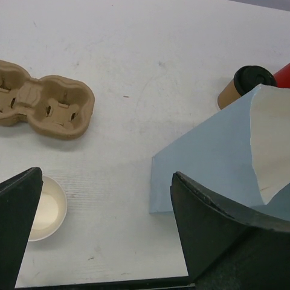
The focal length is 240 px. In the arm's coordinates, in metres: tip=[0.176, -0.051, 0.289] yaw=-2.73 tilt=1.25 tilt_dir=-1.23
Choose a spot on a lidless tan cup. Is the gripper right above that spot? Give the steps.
Lidless tan cup: at (47, 208)
Where the gripper would land: (78, 213)
Error right in the picture ~ -0.051 m
Error up in the picture ~ 0.007 m
Picture right, in the arm's axes = (cos(yaw), sin(yaw)) = (cos(-2.73), sin(-2.73)) = (-0.916, -0.400)
Picture up, in the arm's axes = (-sin(yaw), cos(yaw)) = (0.400, -0.916)
Move = error right * picture right + error up * picture up = -0.051 * (-0.916, -0.400) + 0.007 * (0.400, -0.916) = (0.050, 0.014) m
Target = tip + move = (0.176, -0.051) + (0.050, 0.014) = (0.226, -0.037) m
Distance to move = sqrt(0.050**2 + 0.014**2) = 0.052 m
Lined up (within 0.02 m)? 0.052 >= 0.02, so no
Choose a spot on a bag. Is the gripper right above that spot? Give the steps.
Bag: at (211, 163)
Where the gripper would land: (78, 213)
Error right in the picture ~ 0.132 m
Error up in the picture ~ 0.040 m
Picture right, in the arm's axes = (cos(yaw), sin(yaw)) = (cos(-2.73), sin(-2.73)) = (-0.916, -0.400)
Picture up, in the arm's axes = (-sin(yaw), cos(yaw)) = (0.400, -0.916)
Move = error right * picture right + error up * picture up = 0.132 * (-0.916, -0.400) + 0.040 * (0.400, -0.916) = (-0.105, -0.089) m
Target = tip + move = (0.176, -0.051) + (-0.105, -0.089) = (0.071, -0.140) m
Distance to move = sqrt((-0.105)**2 + (-0.089)**2) = 0.138 m
Lined up (within 0.02 m)? 0.138 >= 0.02, so no
